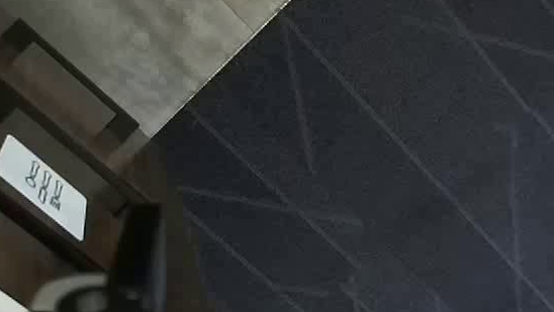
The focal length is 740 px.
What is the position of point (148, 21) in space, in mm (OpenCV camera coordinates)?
(-205, -213, 1159)

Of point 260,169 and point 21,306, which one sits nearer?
point 21,306

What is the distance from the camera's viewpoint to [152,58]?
46.57 inches

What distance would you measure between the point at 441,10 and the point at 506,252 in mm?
504

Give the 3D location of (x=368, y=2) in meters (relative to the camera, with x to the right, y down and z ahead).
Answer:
(0.146, -0.249, 1.214)

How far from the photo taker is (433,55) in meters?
1.269

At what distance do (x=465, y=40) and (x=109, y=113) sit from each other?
619mm

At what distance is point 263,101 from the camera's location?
1.236 metres

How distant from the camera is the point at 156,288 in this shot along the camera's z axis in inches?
5.74

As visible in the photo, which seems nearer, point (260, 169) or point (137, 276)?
point (137, 276)

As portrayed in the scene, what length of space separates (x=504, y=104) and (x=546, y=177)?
17.8 centimetres

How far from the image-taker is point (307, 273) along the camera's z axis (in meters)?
1.375

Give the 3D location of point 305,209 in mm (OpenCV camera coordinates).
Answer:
(49, 95, 1324)

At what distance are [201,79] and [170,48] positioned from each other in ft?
0.241

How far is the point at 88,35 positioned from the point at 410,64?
0.535 metres

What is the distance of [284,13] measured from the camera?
46.67 inches

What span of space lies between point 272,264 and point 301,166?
195mm

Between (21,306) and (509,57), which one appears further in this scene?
(509,57)

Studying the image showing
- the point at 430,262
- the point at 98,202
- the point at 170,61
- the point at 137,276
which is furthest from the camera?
the point at 430,262

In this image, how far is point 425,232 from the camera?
4.584 feet

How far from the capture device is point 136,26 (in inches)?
45.62

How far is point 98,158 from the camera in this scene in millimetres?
819

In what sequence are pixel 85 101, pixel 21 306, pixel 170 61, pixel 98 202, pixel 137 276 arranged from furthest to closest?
pixel 170 61 → pixel 85 101 → pixel 98 202 → pixel 21 306 → pixel 137 276
